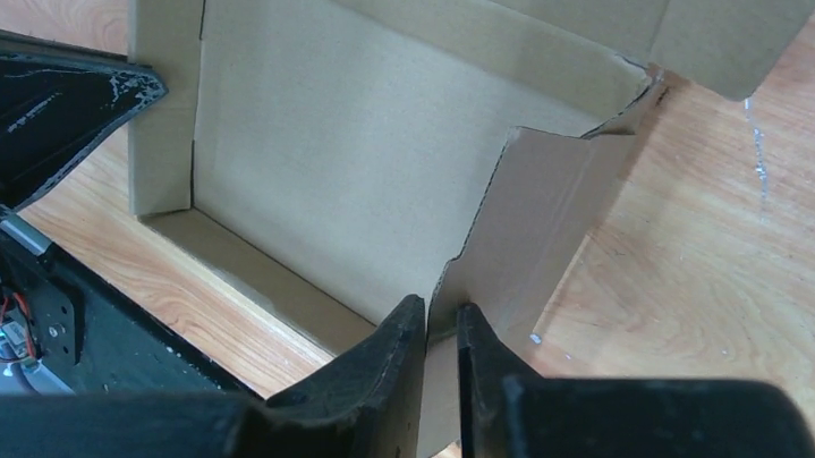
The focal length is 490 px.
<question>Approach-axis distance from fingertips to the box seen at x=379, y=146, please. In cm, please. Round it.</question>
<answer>8</answer>
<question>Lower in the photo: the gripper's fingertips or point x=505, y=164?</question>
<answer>the gripper's fingertips</answer>
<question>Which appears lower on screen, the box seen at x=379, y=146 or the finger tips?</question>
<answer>the finger tips</answer>
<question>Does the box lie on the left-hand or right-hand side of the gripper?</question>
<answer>left</answer>
